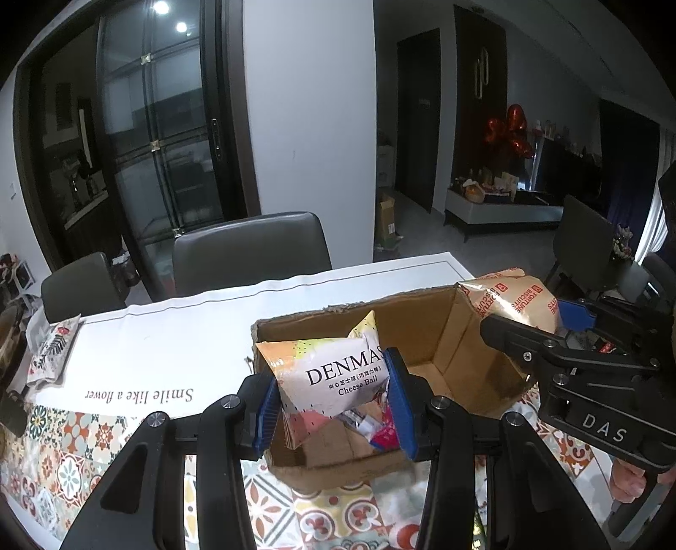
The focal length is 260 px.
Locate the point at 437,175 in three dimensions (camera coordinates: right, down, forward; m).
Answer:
(1.071, -1.168, 2.376)

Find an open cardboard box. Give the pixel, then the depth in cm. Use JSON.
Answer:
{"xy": [461, 339], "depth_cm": 28.9}

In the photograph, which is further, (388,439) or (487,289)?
(388,439)

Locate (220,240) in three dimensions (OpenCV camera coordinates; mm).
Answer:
(-261, -109, 550)

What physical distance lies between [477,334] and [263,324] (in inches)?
9.06

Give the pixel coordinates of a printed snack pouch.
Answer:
(51, 351)

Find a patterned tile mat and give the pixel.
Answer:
(64,444)

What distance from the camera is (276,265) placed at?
582 millimetres

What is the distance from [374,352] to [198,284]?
558 millimetres

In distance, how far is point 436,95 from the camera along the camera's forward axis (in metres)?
1.94

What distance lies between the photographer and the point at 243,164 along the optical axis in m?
1.05

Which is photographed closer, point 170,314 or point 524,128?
point 170,314

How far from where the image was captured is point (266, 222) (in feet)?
1.86

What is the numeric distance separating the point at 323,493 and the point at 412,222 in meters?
2.53

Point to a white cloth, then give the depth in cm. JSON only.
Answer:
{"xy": [178, 334], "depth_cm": 43.2}

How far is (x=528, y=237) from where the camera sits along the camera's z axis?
2261mm

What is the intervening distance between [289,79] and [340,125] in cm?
33.1

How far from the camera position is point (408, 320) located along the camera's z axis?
0.952ft

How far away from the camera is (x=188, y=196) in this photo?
1.15 metres

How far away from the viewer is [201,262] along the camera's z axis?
54.5 cm

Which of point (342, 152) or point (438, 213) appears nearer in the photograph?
point (342, 152)
